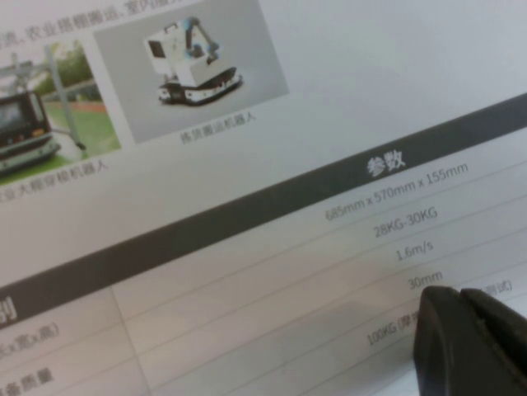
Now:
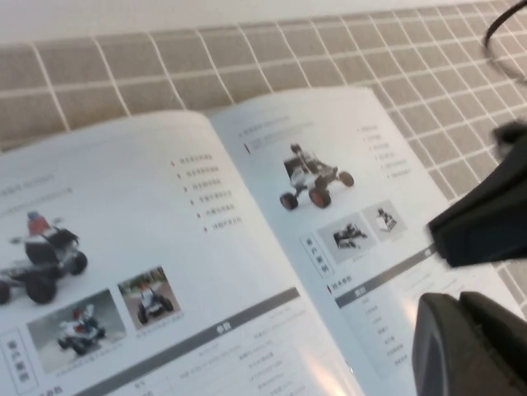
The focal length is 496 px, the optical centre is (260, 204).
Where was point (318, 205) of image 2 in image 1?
out of view
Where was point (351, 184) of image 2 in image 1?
out of view
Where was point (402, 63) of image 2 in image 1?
out of view
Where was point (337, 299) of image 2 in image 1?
out of view
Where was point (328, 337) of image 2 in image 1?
out of view
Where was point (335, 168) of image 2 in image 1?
out of view
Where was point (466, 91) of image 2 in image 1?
out of view
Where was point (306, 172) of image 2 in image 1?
out of view
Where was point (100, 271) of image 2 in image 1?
out of view
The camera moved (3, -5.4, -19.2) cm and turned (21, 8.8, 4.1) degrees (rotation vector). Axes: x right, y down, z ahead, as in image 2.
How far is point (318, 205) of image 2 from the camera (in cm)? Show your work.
Match in image 1: out of view, so can't triangulate
Depth by eye ≈ 41.6 cm
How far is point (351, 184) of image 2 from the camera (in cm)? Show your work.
Match in image 1: out of view, so can't triangulate
Depth by eye ≈ 44.8 cm
